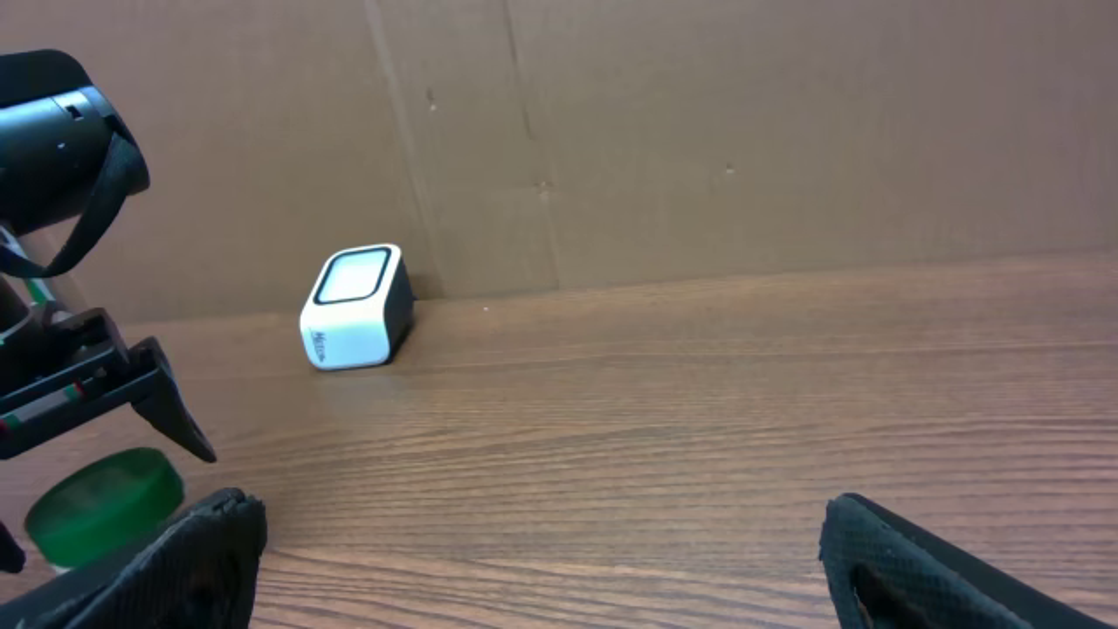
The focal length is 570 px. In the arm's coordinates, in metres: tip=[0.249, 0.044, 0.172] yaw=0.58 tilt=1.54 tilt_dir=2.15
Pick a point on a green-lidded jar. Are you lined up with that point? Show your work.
Green-lidded jar: at (117, 497)
Where the gripper would land, going straight down: below the picture
Gap right in the picture ≈ -0.254 m
Gap up in the picture ≈ 0.153 m
Picture right, in the arm's axes = (cos(yaw), sin(yaw)) = (cos(0.58), sin(0.58)) = (0.836, 0.548)
Picture up, in the arm's axes = (-sin(yaw), cos(yaw)) = (-0.548, 0.836)
Move = gap right × picture right + gap up × picture up = -0.254 × (0.836, 0.548) + 0.153 × (-0.548, 0.836) = (-0.296, -0.011) m
Goal = tip + move = (0.249, 0.044) + (-0.296, -0.011) = (-0.047, 0.033) m
Length of the move = √((-0.296)² + (-0.011)²) = 0.296 m
Lined up (within 0.02 m)? 0.296 ≥ 0.02, so no
